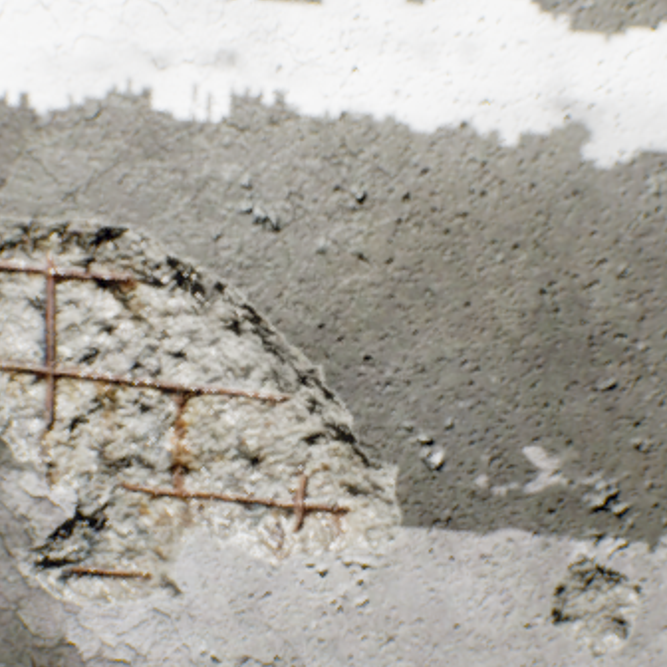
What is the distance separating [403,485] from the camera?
77 centimetres

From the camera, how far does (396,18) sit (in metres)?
0.68

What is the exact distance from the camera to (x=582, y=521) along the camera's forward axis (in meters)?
0.78

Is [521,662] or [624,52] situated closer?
[624,52]

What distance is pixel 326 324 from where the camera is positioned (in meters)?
0.74

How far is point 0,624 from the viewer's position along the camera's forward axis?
0.79 metres

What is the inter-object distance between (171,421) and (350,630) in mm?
346

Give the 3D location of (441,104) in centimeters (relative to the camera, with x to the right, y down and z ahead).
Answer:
(11, -25, 70)

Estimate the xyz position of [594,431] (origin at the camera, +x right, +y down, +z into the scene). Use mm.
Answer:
(303, 116, 762)

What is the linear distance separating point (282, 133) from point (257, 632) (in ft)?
1.99

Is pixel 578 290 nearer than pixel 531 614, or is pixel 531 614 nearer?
pixel 578 290

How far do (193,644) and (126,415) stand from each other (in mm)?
309

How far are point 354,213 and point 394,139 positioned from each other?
89 mm

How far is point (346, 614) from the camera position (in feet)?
2.59

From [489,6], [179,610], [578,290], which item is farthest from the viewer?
[179,610]

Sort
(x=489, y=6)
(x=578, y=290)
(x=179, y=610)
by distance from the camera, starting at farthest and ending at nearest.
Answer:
(x=179, y=610) > (x=578, y=290) > (x=489, y=6)

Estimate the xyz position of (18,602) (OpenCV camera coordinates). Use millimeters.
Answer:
(-406, 346, 784)

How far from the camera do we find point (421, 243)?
0.73m

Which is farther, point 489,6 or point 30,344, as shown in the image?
point 30,344

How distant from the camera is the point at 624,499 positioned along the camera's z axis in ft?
2.54

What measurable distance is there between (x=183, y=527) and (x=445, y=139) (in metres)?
0.55

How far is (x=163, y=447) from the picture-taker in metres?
0.76

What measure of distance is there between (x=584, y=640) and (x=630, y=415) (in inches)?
11.4
